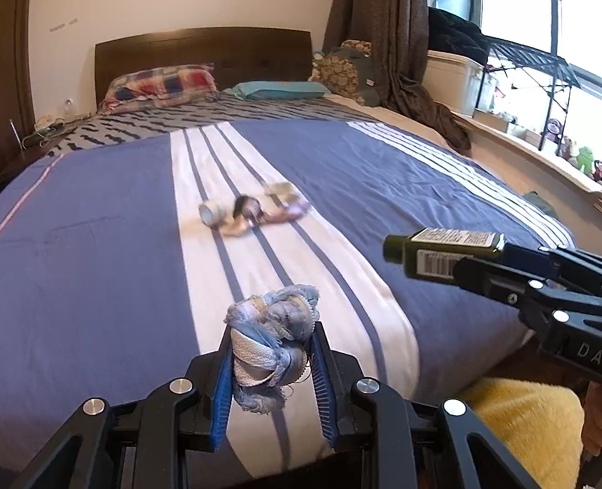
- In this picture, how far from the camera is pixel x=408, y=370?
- 10.4 in
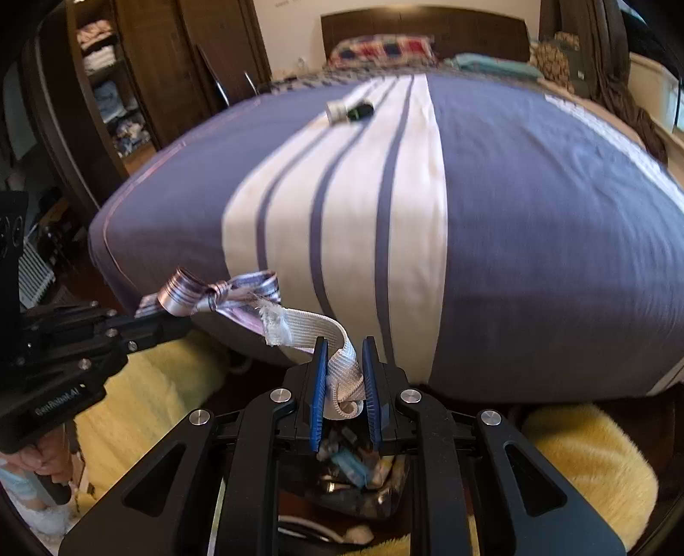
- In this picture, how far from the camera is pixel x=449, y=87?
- 20.3 in
